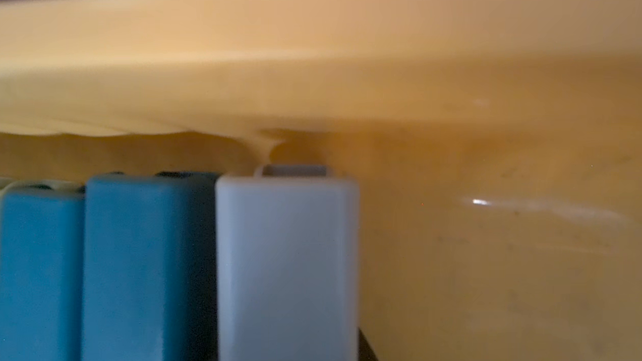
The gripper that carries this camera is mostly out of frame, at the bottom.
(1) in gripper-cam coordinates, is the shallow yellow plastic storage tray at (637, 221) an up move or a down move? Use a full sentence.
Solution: For the jaws to point directly at the shallow yellow plastic storage tray, the camera frame direction is up.
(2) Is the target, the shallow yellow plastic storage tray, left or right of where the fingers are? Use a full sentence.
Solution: To bring the tool in line with the shallow yellow plastic storage tray, nudge it right.
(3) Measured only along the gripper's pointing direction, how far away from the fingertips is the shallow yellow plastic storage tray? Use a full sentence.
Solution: The forward offset of the shallow yellow plastic storage tray from the gripper's fingertips along the gripper's axis is 6 millimetres.
